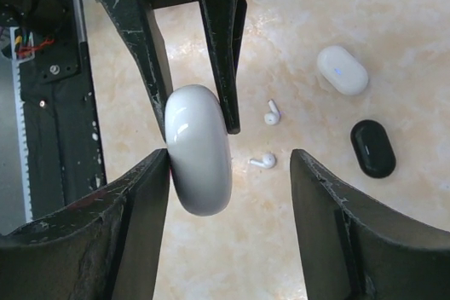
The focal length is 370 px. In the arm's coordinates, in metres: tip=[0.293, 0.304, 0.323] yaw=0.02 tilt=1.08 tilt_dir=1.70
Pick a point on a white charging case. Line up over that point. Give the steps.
White charging case: pixel (196, 134)
Going straight down, the gripper lands at: (230, 157)
Gap right in the image ~ -0.009 m
Gap up in the image ~ 0.007 m
Image right, in the arm's axes = (cos(yaw), sin(yaw)) = (cos(0.02), sin(0.02)) = (1.000, 0.020)
Image up, in the arm's axes = (-sin(yaw), cos(yaw)) = (-0.020, 1.000)
Move = gap right * image right + gap up * image up = -0.009 * (1.000, 0.020) + 0.007 * (-0.020, 1.000) = (-0.009, 0.007) m
Target = tip + move = (0.293, 0.304) + (-0.009, 0.007) = (0.284, 0.311) m
Length of the move = sqrt((-0.009)**2 + 0.007**2) = 0.011 m
Lined up before moving (within 0.02 m)? 0.011 < 0.02, so yes
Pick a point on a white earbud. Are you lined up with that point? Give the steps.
White earbud: pixel (266, 164)
Going straight down, the gripper lands at: (230, 157)
Gap right in the image ~ -0.024 m, after correcting for the viewing angle (in raw pixels, the point is right of the landing spot)
Gap up in the image ~ 0.010 m
Image right, in the arm's axes = (cos(yaw), sin(yaw)) = (cos(0.02), sin(0.02)) = (1.000, 0.020)
Image up, in the arm's axes = (-sin(yaw), cos(yaw)) = (-0.020, 1.000)
Move = gap right * image right + gap up * image up = -0.024 * (1.000, 0.020) + 0.010 * (-0.020, 1.000) = (-0.024, 0.010) m
Target = tip + move = (0.293, 0.304) + (-0.024, 0.010) = (0.269, 0.314) m
Length of the move = sqrt((-0.024)**2 + 0.010**2) = 0.026 m
Lined up (within 0.02 m)? 0.026 >= 0.02, so no
